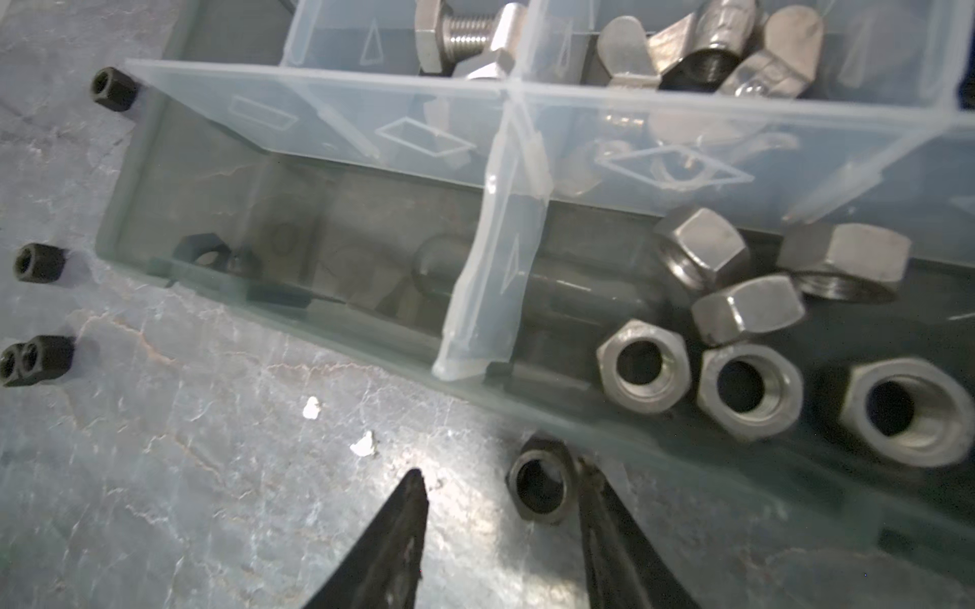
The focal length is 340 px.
<question>Planning a pinch grasp on the silver nut at <648, 398>: how wide is it, in meters? Format: JSON</question>
<answer>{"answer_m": 0.024}</answer>
<question>Between the black nut at <113, 85> and the silver nut at <648, 398>, how far is it, in meters? Format: JSON</question>
<answer>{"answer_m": 0.338}</answer>
<question>Which one's nearer, the black nut at <113, 85> or the silver nut at <648, 398>? Format: JSON</question>
<answer>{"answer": "silver nut"}</answer>
